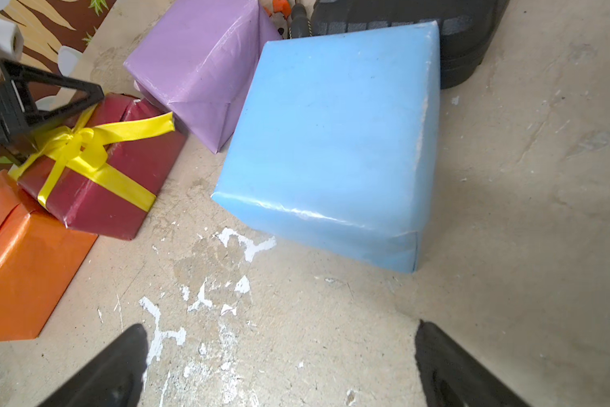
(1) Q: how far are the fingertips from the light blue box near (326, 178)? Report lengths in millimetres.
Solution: 87 mm
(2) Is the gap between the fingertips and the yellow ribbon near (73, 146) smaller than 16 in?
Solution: yep
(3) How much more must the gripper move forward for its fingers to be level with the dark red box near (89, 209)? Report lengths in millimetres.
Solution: 165 mm
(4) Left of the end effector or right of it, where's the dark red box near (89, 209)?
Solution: left
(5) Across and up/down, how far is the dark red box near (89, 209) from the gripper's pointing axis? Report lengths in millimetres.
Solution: 190 mm to the left; 53 mm down
